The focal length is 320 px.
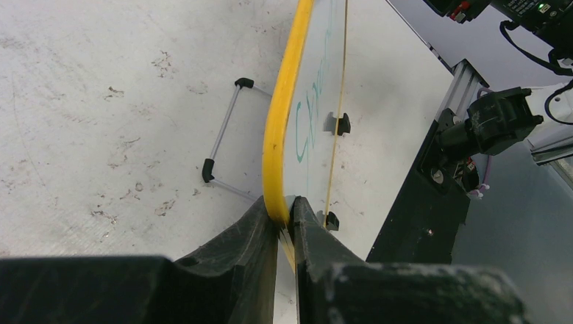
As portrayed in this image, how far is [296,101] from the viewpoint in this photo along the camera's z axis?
0.396 feet

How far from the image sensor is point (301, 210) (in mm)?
119

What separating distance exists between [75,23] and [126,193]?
0.20 metres

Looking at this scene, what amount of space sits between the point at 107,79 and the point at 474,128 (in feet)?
1.68

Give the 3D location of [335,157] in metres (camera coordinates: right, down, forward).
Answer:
(0.069, -0.006, 0.451)

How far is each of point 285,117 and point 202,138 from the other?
10.89 inches

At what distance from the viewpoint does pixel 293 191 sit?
0.425ft

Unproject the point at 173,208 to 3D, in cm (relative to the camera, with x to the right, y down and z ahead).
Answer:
(-11.4, 4.7, 32.5)

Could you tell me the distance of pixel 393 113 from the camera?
553mm

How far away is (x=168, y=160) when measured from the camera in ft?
1.12

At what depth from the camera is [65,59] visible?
1.082ft

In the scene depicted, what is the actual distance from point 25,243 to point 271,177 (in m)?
0.27

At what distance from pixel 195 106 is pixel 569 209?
35.66 inches

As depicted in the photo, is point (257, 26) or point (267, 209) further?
point (257, 26)

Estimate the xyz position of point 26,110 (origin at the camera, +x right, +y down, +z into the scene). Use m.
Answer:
(-0.239, -0.047, 0.297)

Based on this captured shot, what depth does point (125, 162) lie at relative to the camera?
320mm

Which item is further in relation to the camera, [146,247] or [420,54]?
[420,54]

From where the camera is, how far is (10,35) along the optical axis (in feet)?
1.03

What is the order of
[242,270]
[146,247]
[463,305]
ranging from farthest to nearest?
[146,247] > [242,270] > [463,305]

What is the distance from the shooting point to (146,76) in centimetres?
36.3

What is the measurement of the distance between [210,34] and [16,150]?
0.26 meters

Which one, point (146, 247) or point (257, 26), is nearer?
point (146, 247)

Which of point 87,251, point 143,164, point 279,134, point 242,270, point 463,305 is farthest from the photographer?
point 143,164
